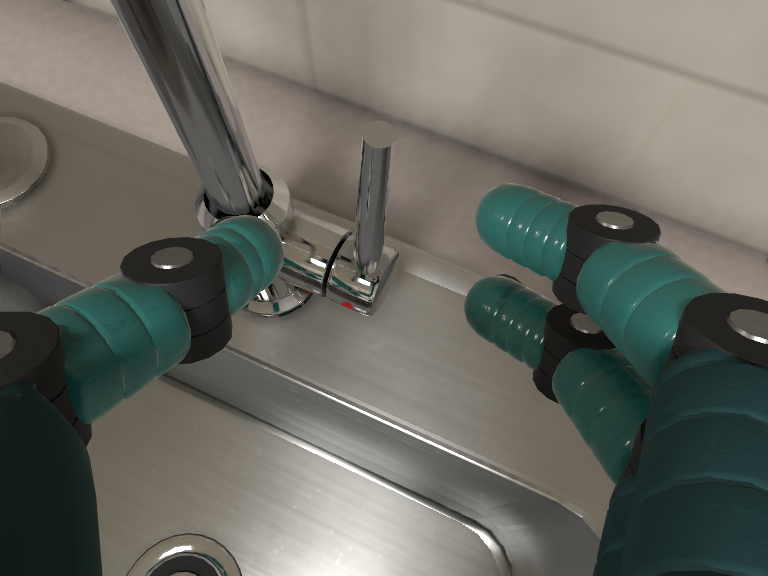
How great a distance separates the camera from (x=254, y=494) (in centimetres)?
42.8

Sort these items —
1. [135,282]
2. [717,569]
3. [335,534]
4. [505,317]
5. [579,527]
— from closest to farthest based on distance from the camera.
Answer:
[717,569]
[135,282]
[505,317]
[579,527]
[335,534]

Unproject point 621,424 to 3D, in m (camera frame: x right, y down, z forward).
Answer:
(0.040, 0.023, 0.093)

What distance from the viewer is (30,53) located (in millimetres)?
378

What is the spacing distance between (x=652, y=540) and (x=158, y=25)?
15.5 centimetres

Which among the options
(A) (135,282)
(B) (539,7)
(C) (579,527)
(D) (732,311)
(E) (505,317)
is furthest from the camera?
(C) (579,527)

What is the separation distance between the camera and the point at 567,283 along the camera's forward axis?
0.104 metres

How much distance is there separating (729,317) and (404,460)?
29.0cm

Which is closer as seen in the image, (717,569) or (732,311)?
(717,569)

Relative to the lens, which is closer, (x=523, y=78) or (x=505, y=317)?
(x=505, y=317)

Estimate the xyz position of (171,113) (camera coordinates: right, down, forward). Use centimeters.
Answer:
(-6.8, -5.6, 17.8)

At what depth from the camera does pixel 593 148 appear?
30.7 centimetres

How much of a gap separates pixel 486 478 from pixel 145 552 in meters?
0.277

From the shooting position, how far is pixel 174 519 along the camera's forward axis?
0.420 metres

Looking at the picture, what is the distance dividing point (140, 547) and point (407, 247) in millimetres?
307

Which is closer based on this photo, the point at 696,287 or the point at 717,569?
the point at 717,569

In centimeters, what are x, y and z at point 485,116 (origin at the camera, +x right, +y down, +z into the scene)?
(5.9, -10.0, 32.1)

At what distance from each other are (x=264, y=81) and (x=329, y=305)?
0.556 ft

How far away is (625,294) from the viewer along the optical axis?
0.286 ft

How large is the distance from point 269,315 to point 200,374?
0.413 feet

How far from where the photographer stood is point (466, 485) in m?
0.327

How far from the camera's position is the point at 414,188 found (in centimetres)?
33.8

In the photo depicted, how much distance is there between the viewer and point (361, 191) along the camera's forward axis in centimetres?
18.3
